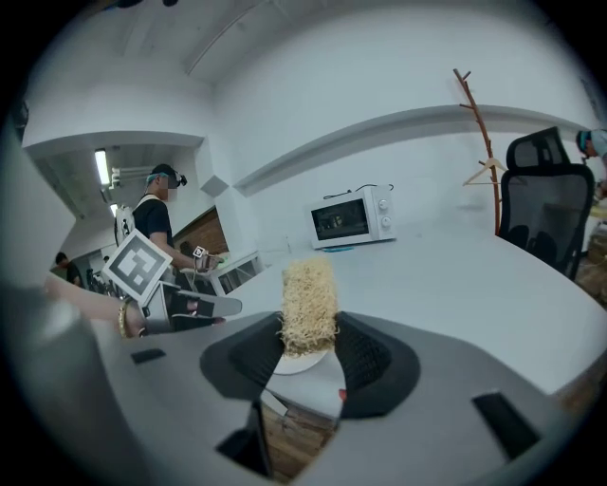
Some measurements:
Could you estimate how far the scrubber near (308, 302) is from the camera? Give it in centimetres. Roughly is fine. 11 cm.
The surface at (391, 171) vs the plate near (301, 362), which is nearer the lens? The plate near (301, 362) is in front.
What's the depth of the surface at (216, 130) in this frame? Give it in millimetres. The surface at (216, 130) sits about 1242 mm away.
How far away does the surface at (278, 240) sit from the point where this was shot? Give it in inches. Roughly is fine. About 44 in from the camera.
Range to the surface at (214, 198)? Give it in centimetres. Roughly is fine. About 156 cm from the camera.
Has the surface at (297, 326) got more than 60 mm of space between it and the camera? Yes
